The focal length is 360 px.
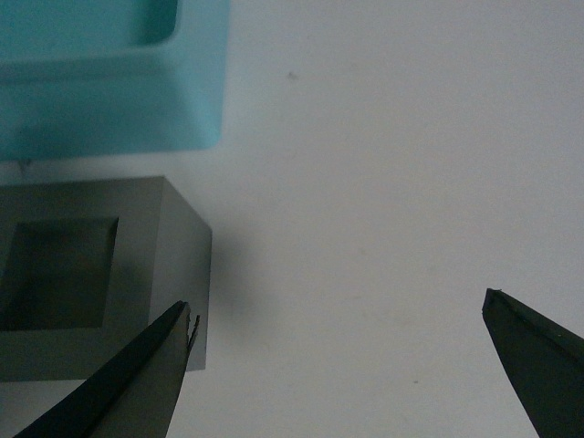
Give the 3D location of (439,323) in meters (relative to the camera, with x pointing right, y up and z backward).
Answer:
(0.091, -0.062, -0.224)

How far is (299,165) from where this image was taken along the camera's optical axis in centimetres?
26.7

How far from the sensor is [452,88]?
283mm

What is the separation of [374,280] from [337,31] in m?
0.21

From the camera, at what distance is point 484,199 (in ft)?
0.82

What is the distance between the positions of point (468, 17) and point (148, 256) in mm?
323

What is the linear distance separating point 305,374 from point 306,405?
0.02m

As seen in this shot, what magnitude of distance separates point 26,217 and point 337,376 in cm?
18.4

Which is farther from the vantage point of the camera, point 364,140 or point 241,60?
point 241,60

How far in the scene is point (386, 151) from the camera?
26.6 centimetres

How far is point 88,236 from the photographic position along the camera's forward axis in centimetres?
17.4

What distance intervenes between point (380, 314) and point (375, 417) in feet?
0.19

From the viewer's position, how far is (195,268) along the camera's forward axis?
0.21m

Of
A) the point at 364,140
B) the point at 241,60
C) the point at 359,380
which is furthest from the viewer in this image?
the point at 241,60

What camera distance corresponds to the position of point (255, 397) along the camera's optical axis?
21.6cm

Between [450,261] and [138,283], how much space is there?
18.8 centimetres

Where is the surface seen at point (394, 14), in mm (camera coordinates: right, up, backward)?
(89, 182, -313)

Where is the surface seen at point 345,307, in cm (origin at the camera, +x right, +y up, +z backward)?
(3.4, -5.3, -23.1)

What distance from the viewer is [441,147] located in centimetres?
26.5

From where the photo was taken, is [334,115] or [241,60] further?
[241,60]

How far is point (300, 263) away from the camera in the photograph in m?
0.24

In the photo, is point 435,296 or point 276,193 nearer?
point 435,296

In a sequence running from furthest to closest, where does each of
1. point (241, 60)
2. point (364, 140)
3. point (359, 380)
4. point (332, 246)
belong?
point (241, 60) → point (364, 140) → point (332, 246) → point (359, 380)
